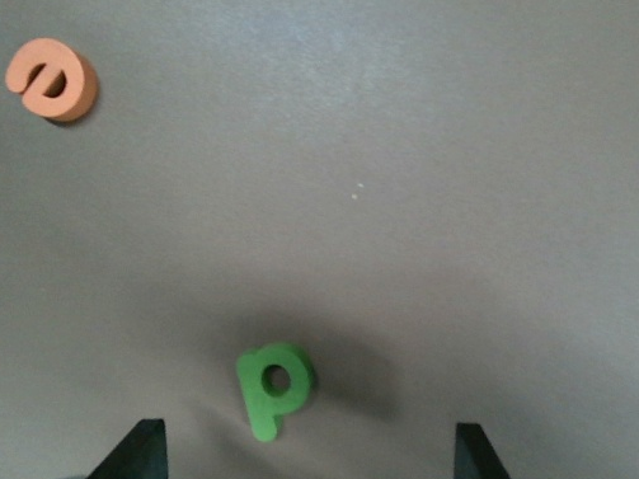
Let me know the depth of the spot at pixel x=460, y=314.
The depth is 0.170 meters.
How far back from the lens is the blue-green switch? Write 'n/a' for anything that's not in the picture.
n/a
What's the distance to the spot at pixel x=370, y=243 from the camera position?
It's about 0.172 meters away.
